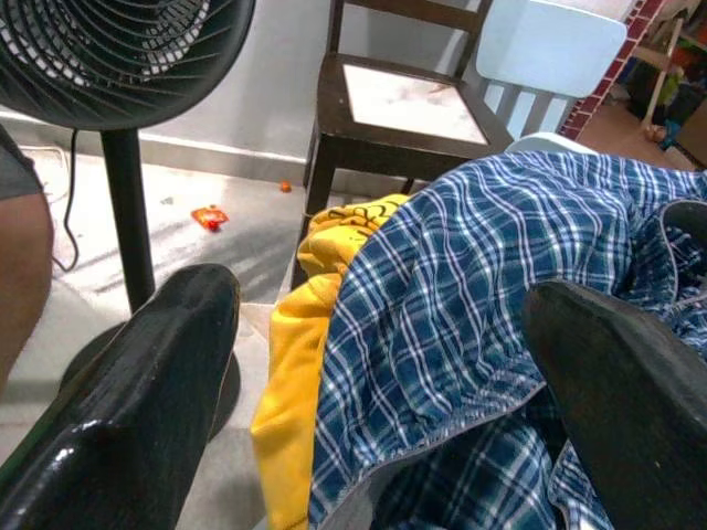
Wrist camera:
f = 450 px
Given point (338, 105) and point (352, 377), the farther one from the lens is point (338, 105).
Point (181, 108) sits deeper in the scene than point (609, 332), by 30.4 cm.
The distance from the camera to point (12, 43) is 33.0 cm.
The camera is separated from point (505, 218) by 24.6 cm.
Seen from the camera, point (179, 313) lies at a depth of 7.4 cm.
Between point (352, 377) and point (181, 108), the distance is 28.9 cm.
